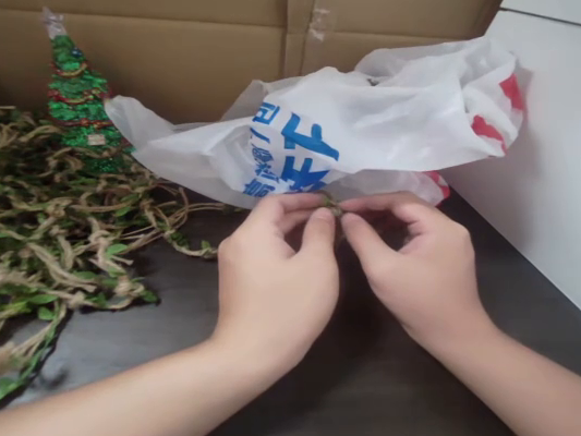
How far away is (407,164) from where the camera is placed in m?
0.22

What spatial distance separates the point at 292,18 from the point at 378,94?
19.0 cm

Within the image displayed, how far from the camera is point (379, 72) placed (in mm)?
293

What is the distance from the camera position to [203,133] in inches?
9.01

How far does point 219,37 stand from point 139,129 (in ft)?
0.52

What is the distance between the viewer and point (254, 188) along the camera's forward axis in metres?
0.27

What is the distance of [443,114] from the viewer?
0.668 ft

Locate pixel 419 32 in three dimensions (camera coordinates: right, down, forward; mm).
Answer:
(136, -253, 320)

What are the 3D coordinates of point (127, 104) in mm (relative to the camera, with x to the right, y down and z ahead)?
(-146, -132, 289)

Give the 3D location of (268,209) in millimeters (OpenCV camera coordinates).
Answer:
(-15, -8, 236)

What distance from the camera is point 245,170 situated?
260 mm

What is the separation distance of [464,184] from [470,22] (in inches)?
8.78

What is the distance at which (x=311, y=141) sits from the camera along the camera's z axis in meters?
0.22

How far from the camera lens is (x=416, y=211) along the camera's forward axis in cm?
23.7

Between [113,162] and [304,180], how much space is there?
0.751 ft

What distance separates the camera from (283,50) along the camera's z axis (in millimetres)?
331
